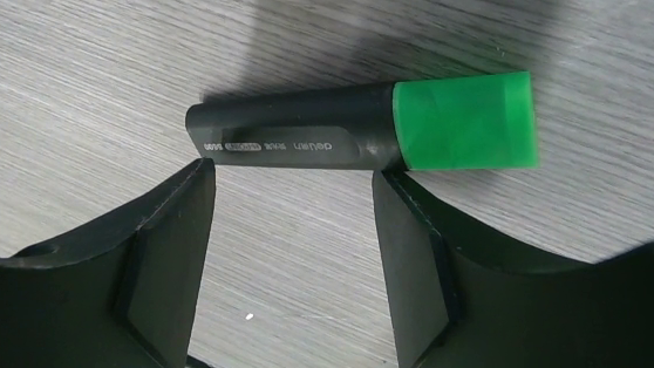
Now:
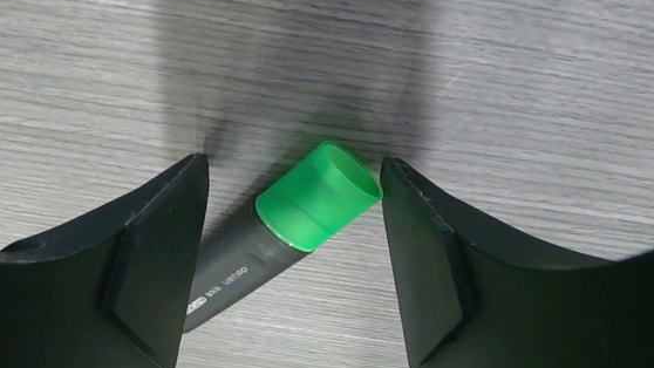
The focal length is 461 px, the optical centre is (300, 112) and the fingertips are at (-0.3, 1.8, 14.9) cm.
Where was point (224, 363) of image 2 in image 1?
[263, 244]
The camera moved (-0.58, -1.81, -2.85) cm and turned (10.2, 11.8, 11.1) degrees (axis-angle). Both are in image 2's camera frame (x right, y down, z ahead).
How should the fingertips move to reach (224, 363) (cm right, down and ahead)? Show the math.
Match in image 1: (263, 244)
Lens distortion: small
Without the rotation = (263, 244) rotated by (-10.2, -11.8, -11.1) degrees = (196, 360)
Shift in x = 196 - 224 = -28 px
Pixels from centre = 196 - 300 = -104 px
Depth = (focal length * move right - pixels from centre * move ahead) / shift = (461 * (-0.58) - (-104) * (-2.85)) / (-28) = (-267.38 - 296.4) / (-28) = -563.78 / (-28) = 20.1 cm
Right of the camera: about -3.4 cm
Down from the camera: about 11.1 cm
Offset = (right, down, depth) - fingertips = (-3.4, 11.1, 20.1) - (-0.3, 1.8, 14.9) = (-3.1, 9.3, 5.2) cm
Between the fingers? no
